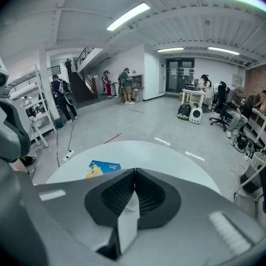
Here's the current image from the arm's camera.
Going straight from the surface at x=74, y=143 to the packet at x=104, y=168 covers 153 cm.
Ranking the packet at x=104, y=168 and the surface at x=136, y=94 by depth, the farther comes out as the surface at x=136, y=94.
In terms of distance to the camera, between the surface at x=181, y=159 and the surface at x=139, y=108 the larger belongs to the surface at x=139, y=108.
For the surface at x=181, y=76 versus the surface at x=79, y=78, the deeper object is the surface at x=79, y=78.
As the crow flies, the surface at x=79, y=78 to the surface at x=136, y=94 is 512 cm.
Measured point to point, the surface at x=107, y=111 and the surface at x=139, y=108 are 114 cm apart.
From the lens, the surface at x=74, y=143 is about 131 cm away.
